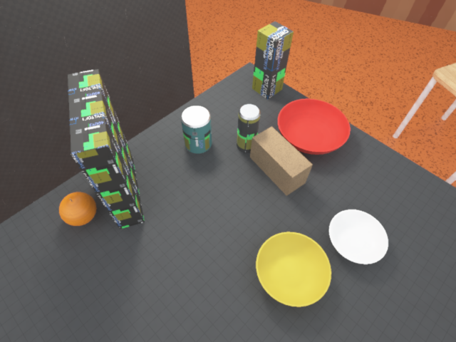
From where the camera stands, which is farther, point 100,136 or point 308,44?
point 308,44

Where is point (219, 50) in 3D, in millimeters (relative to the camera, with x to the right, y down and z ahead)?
(-66, -891, 2322)

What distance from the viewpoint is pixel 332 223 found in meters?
0.704

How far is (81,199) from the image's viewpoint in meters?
0.687

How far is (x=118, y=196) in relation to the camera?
61.7cm

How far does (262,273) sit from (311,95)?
1650mm

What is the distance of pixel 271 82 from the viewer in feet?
3.020

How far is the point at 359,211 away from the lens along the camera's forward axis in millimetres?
718

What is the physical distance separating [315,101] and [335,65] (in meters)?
1.539

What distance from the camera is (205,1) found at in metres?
2.715

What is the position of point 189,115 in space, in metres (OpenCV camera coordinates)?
(-0.096, -0.138, 0.776)

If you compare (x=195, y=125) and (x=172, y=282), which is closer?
(x=172, y=282)

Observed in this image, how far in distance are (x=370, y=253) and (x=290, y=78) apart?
167.7 cm

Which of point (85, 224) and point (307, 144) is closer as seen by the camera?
point (85, 224)

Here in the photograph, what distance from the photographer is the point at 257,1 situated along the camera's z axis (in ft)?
8.926

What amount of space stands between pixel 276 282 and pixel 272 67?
22.16 inches

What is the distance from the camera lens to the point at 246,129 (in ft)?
2.524
